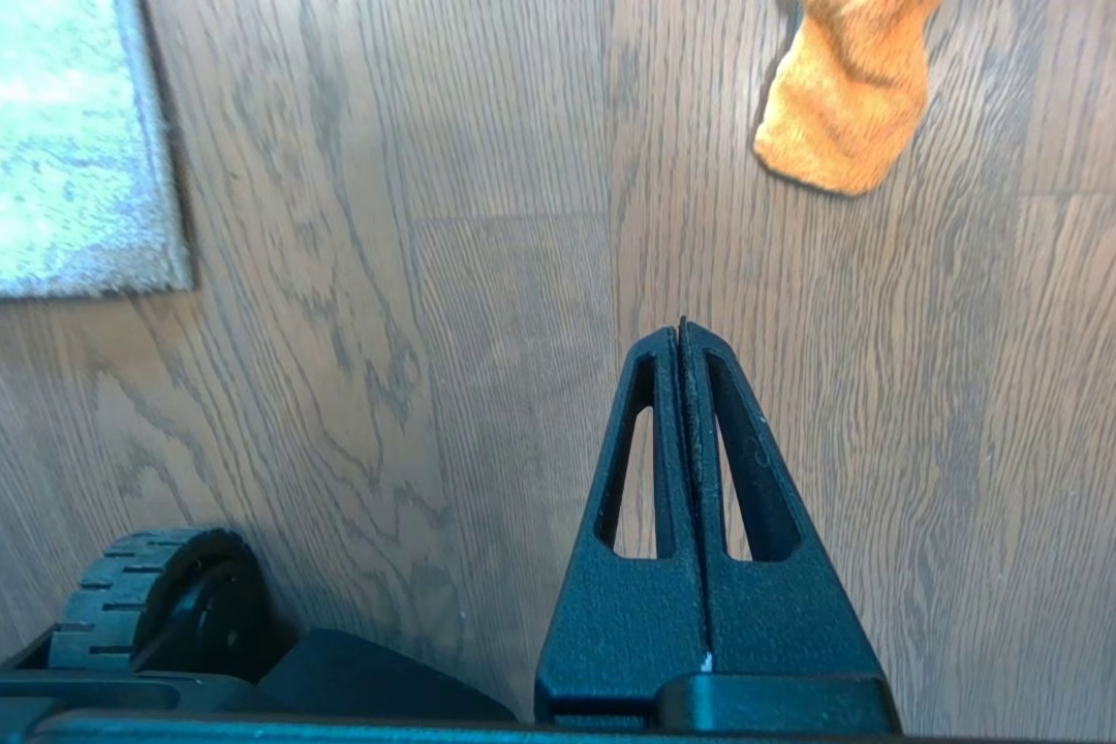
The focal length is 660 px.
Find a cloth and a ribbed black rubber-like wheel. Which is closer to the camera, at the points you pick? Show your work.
Cloth: pixel (844, 106), depth: about 36.3 cm
Ribbed black rubber-like wheel: pixel (132, 582), depth: about 40.0 cm
Compare the depths: 36.3 < 40.0
Answer: cloth
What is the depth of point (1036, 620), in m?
0.51
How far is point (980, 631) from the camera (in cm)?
51.8
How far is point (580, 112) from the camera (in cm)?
39.5
